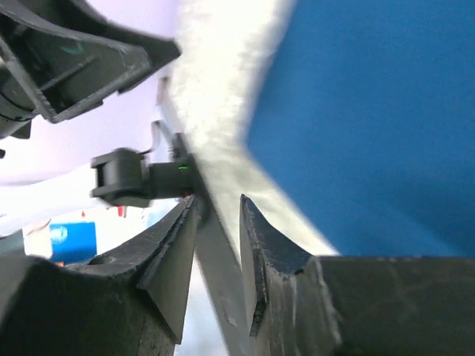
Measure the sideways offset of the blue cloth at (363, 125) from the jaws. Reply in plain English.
Close to 8.3cm to the right.
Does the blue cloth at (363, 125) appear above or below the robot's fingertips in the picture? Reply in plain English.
The blue cloth at (363, 125) appears above the robot's fingertips in the picture.
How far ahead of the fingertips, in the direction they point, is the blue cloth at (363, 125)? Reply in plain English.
Roughly 5.2cm.
